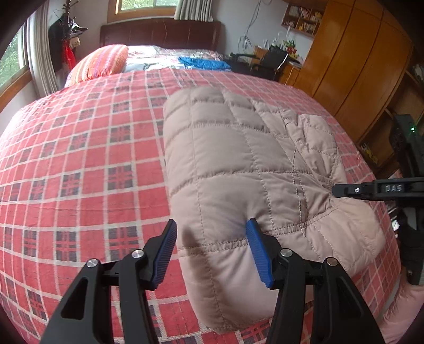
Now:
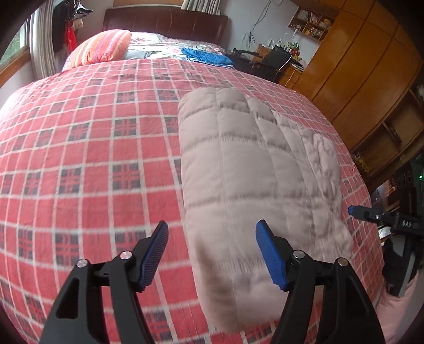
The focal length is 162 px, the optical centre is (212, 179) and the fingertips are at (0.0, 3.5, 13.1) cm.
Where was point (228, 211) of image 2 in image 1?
[199, 189]
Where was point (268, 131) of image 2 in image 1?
[242, 115]
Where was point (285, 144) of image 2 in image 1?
[263, 126]
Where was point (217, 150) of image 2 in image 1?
[189, 137]
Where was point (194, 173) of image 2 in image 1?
[172, 163]
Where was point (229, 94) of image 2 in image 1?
[204, 90]
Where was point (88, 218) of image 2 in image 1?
[86, 216]
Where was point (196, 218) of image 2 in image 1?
[174, 203]
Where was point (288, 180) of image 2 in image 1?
[267, 155]
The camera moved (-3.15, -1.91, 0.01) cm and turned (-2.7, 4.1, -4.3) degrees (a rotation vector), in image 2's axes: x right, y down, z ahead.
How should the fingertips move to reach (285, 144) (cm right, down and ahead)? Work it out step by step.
Same point in image 1: (263, 126)
Lens distortion: too large to triangulate
Estimated depth ≈ 19.2 cm
Right of the camera ≈ 9.5 cm
Down from the camera ≈ -4.5 cm
Offset = (right, down, depth) - fingertips = (9.5, -4.5, 19.2) - (0.0, 3.5, 13.1) = (9.5, -8.0, 6.1) cm
Between the fingers? no
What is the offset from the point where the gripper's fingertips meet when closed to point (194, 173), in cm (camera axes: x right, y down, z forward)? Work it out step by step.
Same point in image 1: (172, 163)
Lens distortion: small
Corrected for the turn = (172, 163) rotated by (2.7, -4.1, 4.3) degrees = (161, 151)
Shift in x = 161 - 194 = -33 px
Pixels from centre = 161 - 212 = -51 px
Depth = (focal length * move right - pixels from centre * move ahead) / shift = (162 * (-3.15) - (-51) * 0.01) / (-33) = (-510.3 - (-0.51)) / (-33) = -509.79 / (-33) = 15.4 cm
Right of the camera = (x - centre x) * depth / focal length = (194 - 212) * 15.4 / 162 = -1.7 cm
Down from the camera = (y - centre y) * depth / focal length = (173 - 179) * 15.4 / 162 = -0.6 cm
Offset = (right, down, depth) - fingertips = (-1.7, -0.6, 15.4) - (0.0, 3.5, 13.1) = (-1.7, -4.1, 2.3) cm
Between the fingers? no
